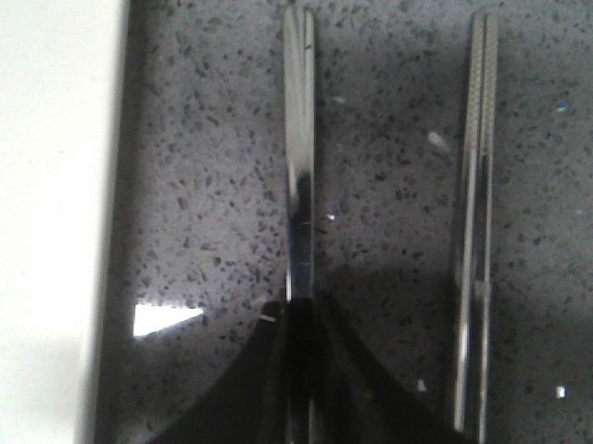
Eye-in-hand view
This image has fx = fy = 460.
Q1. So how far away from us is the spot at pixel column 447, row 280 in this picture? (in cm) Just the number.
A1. 12.9

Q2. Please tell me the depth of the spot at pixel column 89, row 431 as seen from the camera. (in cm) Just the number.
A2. 11.8

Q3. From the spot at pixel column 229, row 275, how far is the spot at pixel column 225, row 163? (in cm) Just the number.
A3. 3.2

